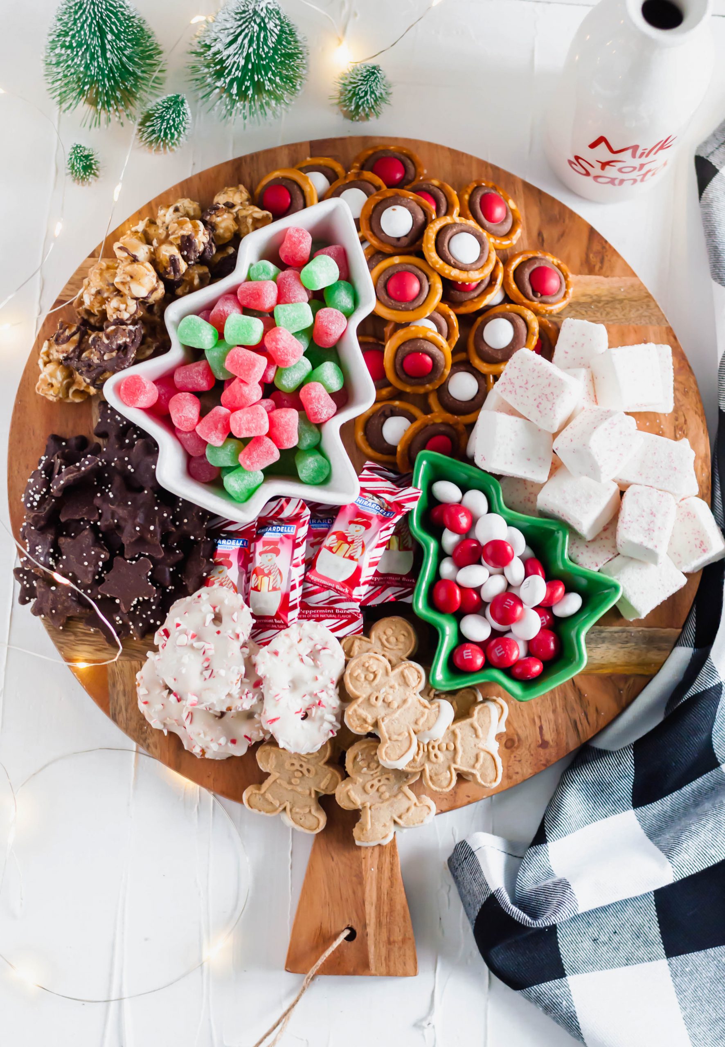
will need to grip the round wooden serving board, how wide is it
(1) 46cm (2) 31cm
(2)
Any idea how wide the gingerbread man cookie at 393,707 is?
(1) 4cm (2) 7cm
(1)
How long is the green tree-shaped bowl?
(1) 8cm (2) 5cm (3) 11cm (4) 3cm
(3)
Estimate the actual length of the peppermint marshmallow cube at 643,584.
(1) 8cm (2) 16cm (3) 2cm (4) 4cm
(4)
